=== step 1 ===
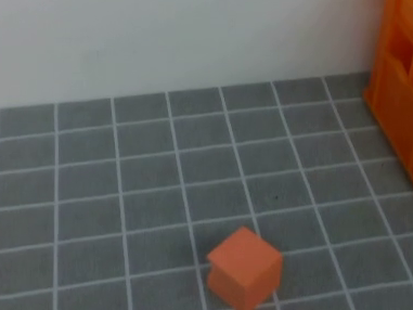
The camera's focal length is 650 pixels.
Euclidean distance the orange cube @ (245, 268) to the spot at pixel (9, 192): 21.6 cm.
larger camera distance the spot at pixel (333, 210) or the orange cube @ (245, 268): The spot at pixel (333, 210).
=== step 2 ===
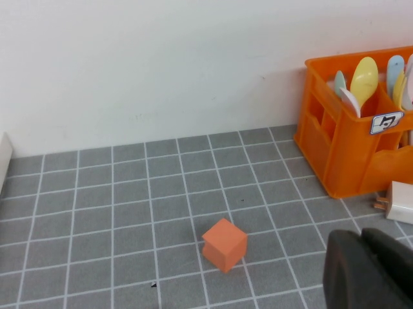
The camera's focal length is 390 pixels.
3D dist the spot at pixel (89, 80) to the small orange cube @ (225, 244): 29.2 cm.
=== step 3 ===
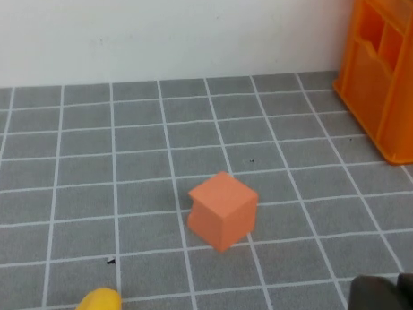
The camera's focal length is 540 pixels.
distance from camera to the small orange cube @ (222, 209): 38.0 cm.
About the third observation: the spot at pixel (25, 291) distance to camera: 36.3 cm.
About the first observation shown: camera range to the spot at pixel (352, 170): 54.3 cm.
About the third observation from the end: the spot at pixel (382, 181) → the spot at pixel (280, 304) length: 15.0 cm.
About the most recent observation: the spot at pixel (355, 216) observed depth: 43.3 cm.
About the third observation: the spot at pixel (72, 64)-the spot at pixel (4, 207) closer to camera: The spot at pixel (4, 207).
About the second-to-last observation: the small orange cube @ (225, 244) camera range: 42.7 cm.
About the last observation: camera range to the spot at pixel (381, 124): 48.3 cm.
